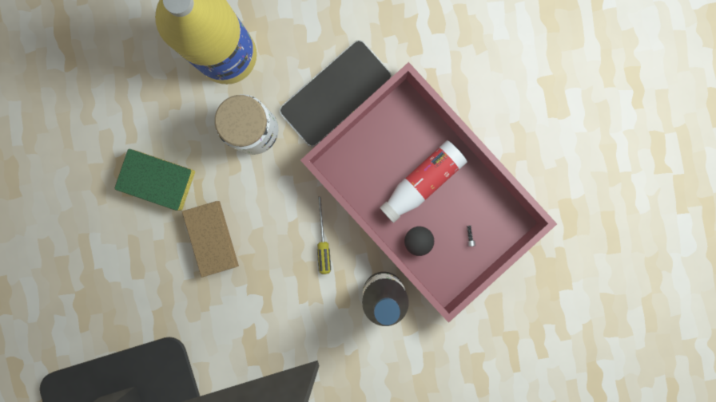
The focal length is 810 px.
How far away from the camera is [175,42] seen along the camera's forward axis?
94.4 centimetres

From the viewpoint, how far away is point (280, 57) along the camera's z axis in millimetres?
1188

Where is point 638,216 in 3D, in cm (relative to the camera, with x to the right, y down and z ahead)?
(40.6, 2.3, 117.9)

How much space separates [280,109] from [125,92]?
0.753 ft

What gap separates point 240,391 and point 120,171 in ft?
1.194

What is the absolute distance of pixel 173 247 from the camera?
1187 millimetres

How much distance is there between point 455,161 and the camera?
1.140 m

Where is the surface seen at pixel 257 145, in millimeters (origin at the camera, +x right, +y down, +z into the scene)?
(-133, -74, 1084)

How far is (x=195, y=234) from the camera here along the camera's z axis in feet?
3.804

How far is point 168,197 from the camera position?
1156mm

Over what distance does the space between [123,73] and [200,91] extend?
11.7 cm

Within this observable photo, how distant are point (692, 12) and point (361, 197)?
1.805ft

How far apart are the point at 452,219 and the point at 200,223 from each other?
1.190 ft

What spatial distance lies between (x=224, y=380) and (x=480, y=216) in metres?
0.442

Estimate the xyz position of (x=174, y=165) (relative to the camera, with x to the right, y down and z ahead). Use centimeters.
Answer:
(-26.0, -5.1, 115.6)

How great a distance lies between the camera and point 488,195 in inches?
46.43

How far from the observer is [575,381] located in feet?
3.865

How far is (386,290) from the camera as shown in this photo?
1.014 m
